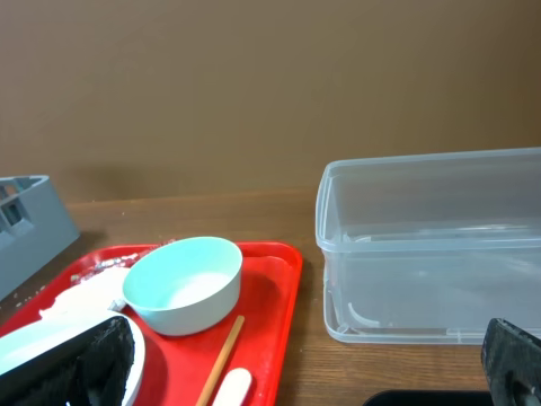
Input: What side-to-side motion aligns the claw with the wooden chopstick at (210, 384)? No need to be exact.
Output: Left by 8 cm.
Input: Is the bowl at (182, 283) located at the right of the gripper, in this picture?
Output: No.
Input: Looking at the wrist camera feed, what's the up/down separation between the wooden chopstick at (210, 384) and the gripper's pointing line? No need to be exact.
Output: Down by 18 cm.
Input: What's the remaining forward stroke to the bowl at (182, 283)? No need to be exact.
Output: 26 cm.
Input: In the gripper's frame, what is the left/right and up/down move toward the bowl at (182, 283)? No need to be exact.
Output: Left by 14 cm, down by 18 cm.
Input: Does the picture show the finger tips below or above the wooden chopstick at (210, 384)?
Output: Above.
